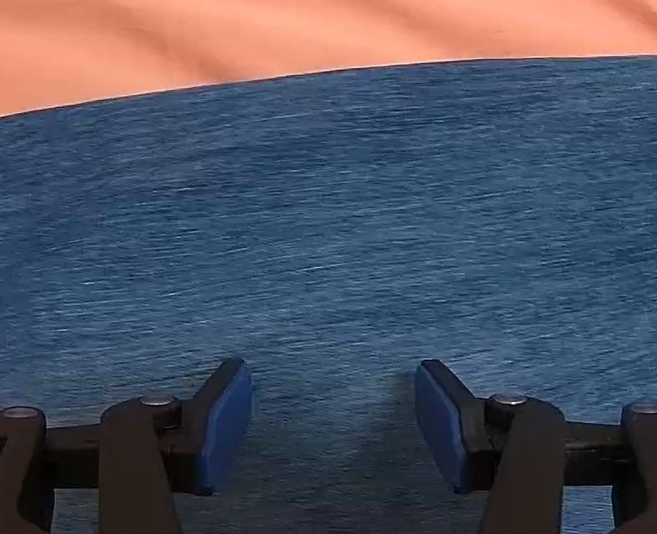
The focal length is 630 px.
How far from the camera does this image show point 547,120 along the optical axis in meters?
0.219

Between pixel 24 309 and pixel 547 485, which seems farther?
pixel 24 309

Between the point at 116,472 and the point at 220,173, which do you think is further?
the point at 220,173

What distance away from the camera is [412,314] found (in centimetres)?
18.8

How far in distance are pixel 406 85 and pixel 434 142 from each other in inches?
1.01

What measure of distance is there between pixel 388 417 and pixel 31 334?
11.1 cm

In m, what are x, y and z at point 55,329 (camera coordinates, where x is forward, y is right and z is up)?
(0.181, -0.085, -0.021)

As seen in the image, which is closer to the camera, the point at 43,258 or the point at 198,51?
the point at 43,258

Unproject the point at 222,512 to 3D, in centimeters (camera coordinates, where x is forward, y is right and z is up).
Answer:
(15.9, -2.9, -6.7)

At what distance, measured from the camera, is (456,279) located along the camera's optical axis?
193mm

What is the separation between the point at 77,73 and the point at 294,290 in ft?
0.452

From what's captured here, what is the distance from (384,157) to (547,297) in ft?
0.238

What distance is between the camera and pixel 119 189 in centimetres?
20.0

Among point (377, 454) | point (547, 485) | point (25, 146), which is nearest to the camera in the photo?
point (547, 485)

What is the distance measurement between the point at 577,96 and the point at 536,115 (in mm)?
22

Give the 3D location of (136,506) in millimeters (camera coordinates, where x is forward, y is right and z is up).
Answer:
(71, -24, -30)

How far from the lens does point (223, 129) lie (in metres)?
0.210

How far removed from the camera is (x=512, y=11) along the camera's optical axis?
250 millimetres

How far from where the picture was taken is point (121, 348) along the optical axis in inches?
7.06

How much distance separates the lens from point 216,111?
0.211 metres

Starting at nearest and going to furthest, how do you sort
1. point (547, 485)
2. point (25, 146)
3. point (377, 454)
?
point (547, 485) → point (377, 454) → point (25, 146)

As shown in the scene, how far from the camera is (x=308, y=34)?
24.3 centimetres

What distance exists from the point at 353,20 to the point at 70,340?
16.9 cm
